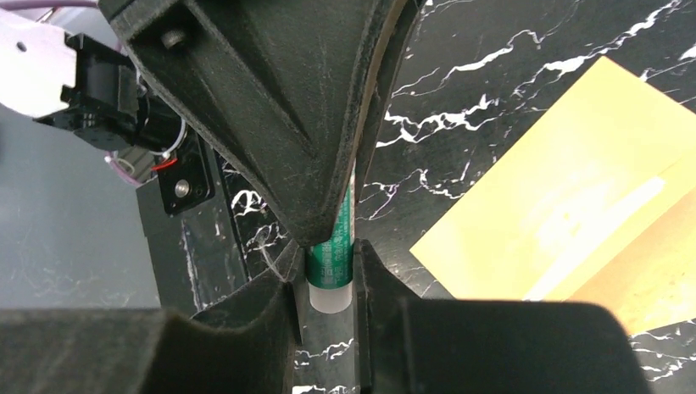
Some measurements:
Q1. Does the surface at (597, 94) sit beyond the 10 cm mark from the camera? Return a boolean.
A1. True

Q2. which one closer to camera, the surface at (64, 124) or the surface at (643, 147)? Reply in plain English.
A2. Of the surface at (64, 124) and the surface at (643, 147), the camera is closer to the surface at (643, 147).

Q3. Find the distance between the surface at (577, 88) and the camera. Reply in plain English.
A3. The distance from the camera to the surface at (577, 88) is 29.2 cm.

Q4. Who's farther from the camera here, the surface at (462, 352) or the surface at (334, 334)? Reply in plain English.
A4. Of the surface at (462, 352) and the surface at (334, 334), the more distant from the viewpoint is the surface at (334, 334).

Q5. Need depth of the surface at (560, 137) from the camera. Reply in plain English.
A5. The surface at (560, 137) has a depth from the camera of 29.1 cm.

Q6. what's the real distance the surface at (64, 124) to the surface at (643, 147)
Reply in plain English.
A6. A string stretched from the surface at (64, 124) to the surface at (643, 147) would measure 47.5 cm.

